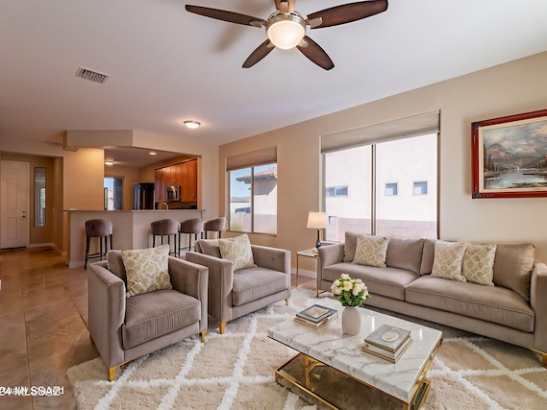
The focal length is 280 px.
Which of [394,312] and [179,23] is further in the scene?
[394,312]

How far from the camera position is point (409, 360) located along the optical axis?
151 cm

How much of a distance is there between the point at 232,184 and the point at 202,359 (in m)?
4.67

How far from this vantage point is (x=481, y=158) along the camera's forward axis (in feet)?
9.57

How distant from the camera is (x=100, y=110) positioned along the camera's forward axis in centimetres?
431

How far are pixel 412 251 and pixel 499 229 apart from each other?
87 cm

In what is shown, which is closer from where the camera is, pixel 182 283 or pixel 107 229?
pixel 182 283

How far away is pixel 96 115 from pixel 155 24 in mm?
2920

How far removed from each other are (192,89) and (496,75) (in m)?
3.44

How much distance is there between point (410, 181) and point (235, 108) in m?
2.72

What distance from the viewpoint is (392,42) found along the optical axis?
2.47 meters

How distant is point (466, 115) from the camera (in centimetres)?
304

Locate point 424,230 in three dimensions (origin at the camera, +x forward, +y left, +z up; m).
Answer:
(3.53, -1.96, -0.34)

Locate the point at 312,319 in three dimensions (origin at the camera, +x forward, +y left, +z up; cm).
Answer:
(192, -28, -80)

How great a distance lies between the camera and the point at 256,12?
2.15 meters

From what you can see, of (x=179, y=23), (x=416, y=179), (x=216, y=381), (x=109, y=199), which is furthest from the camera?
(x=109, y=199)

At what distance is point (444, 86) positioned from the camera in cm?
319

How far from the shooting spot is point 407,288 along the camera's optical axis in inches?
106

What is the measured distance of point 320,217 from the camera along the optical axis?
3922 millimetres

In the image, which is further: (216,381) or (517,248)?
(517,248)

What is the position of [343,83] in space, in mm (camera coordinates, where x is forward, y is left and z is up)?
(3316, -851, 1471)

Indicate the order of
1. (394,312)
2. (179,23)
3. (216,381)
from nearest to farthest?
(216,381), (179,23), (394,312)

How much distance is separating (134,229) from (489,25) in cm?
597
